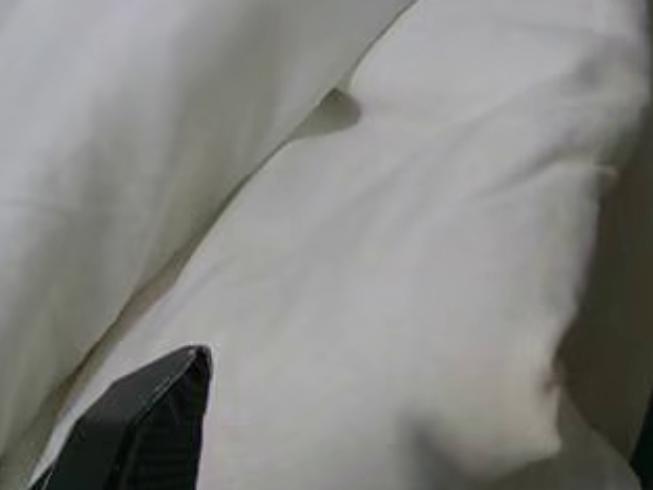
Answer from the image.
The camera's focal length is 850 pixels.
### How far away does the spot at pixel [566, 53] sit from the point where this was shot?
~21.5 centimetres

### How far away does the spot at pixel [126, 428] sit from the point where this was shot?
~8.7 centimetres

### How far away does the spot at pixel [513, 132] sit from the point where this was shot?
~20.6 centimetres

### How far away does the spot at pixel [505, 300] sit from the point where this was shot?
~18.2 centimetres

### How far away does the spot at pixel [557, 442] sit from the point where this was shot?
~16.4 centimetres

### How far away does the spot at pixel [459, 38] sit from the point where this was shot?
~22.8 centimetres

